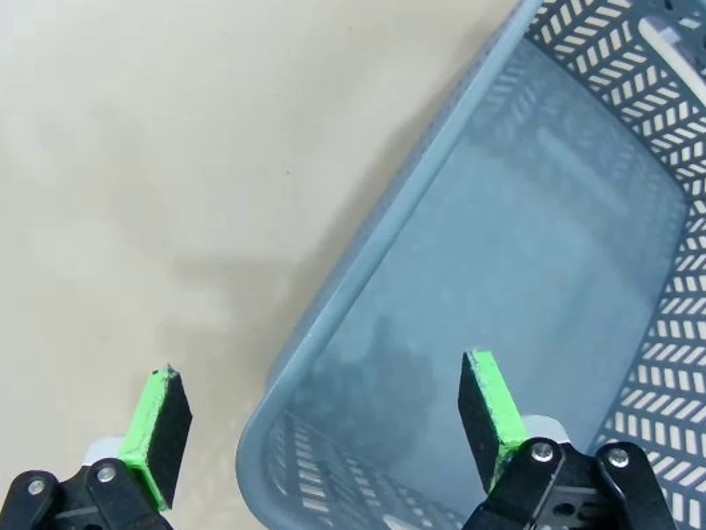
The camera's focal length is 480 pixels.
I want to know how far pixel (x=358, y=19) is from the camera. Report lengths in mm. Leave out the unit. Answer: 269
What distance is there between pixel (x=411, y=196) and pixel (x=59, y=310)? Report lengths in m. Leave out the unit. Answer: 0.196
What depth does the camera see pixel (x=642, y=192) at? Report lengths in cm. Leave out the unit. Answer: 29.8
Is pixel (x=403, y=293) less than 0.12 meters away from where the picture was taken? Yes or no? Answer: No
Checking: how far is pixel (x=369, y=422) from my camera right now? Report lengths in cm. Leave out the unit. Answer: 24.7
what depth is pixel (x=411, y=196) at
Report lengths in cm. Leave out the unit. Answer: 13.3
